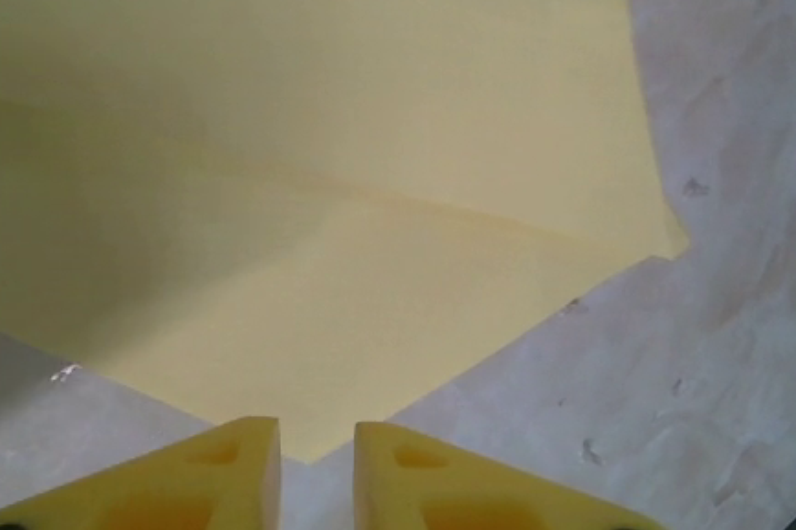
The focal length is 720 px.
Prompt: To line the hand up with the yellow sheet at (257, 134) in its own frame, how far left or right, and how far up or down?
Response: 0.9 cm left and 3.2 cm up

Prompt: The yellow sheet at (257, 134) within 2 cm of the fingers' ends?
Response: no

